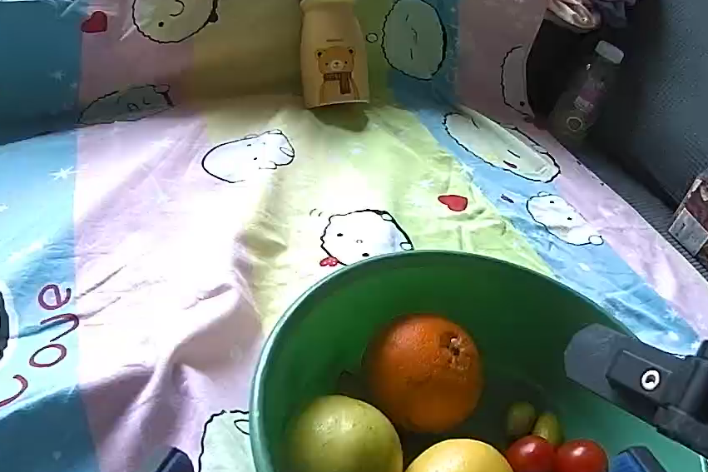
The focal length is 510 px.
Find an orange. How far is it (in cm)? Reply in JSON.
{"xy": [423, 366], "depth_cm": 23.9}
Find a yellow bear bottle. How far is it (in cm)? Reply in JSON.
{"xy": [334, 73], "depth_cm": 45.5}
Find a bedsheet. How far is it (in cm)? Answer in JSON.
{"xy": [39, 178], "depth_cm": 31.7}
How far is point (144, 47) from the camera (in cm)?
39.5
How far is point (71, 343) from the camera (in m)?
0.229
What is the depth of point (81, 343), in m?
0.230
